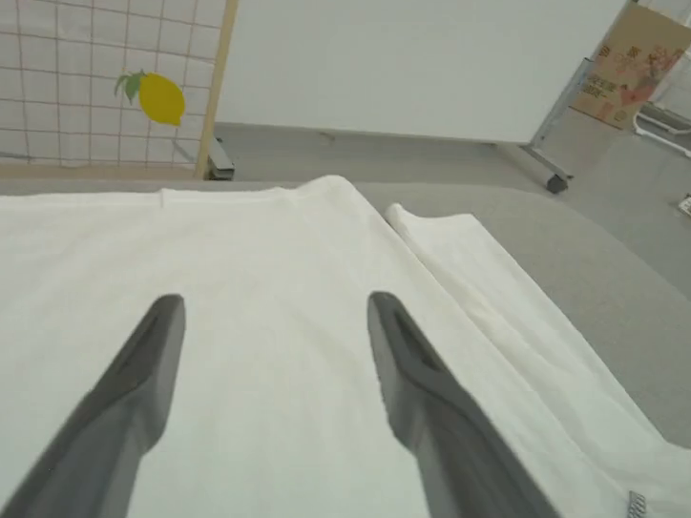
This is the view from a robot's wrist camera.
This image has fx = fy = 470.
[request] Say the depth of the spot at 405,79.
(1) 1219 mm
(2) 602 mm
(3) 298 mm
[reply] 1
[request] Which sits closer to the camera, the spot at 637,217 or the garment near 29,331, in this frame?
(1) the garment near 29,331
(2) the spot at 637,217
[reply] 1
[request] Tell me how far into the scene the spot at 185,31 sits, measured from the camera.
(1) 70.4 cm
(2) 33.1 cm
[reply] 1
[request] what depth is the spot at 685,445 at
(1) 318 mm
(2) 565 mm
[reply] 1
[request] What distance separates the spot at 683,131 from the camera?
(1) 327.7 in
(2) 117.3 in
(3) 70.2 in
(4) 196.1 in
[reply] 2
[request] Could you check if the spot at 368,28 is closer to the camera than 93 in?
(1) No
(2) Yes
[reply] 2
